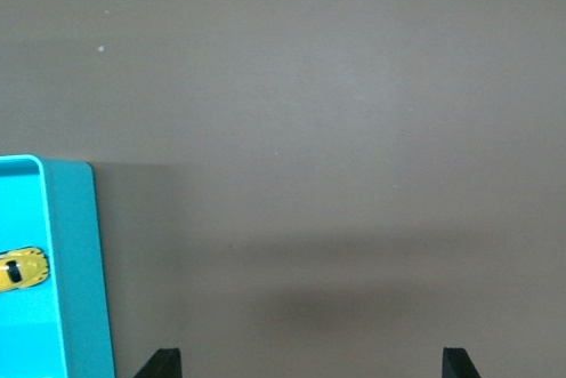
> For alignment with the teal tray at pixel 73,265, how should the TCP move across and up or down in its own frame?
Move 27.3 cm to the left and 4.5 cm down.
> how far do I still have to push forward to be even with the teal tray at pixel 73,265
29.6 cm or so.
